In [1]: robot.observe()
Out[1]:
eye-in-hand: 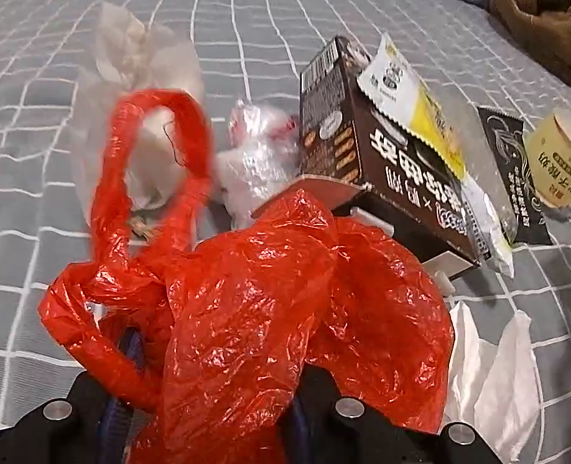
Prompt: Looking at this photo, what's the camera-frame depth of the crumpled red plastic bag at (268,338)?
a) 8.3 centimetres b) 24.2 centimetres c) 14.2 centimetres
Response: a

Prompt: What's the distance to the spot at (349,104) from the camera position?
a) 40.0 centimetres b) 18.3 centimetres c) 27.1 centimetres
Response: b

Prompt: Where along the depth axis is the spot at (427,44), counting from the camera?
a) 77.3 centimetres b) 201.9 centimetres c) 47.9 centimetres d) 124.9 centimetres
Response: c

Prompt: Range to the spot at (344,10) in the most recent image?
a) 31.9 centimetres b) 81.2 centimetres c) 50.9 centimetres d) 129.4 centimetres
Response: c

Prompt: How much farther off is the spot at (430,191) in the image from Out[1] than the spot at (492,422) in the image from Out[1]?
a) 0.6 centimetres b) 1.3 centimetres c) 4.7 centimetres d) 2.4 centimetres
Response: c

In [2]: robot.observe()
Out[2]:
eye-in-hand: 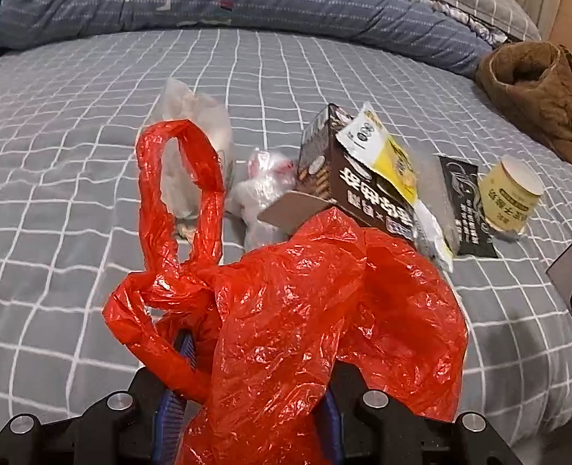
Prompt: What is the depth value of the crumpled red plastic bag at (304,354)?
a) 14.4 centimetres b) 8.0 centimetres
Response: b

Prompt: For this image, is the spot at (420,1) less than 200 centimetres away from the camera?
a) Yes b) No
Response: a

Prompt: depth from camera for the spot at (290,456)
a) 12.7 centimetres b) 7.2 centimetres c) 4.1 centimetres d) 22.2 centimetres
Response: b

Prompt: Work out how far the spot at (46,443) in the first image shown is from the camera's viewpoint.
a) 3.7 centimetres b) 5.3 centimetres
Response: b

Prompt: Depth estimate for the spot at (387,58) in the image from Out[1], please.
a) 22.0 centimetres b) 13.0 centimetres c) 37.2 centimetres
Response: a

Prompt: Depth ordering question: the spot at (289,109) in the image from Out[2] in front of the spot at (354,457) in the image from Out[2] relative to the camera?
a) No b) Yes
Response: a

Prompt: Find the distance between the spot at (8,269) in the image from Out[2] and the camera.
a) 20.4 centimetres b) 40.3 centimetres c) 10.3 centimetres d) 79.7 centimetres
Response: a

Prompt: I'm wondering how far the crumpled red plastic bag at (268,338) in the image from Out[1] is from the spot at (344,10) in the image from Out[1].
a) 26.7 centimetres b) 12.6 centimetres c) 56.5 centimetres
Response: c

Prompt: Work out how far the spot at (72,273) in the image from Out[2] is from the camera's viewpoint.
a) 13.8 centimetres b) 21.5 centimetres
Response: b

